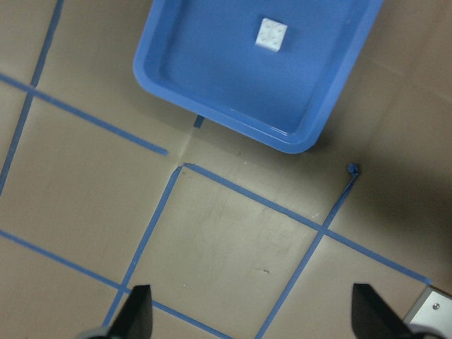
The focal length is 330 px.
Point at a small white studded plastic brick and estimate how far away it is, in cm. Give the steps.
Pixel: (272, 31)
Opposite edges: (259, 31), (282, 38)
Size in the image = sqrt((282 - 259)**2 + (38 - 31)**2) = 24 px
True size ~ 3.2 cm
Depth = focal length * true size / size in the image = 330 * 3.2 / 24 = 44.0 cm
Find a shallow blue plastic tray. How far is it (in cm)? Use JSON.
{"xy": [200, 60], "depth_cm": 45.5}
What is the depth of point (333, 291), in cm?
52.1
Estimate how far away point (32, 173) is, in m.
0.51
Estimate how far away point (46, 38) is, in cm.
46.2
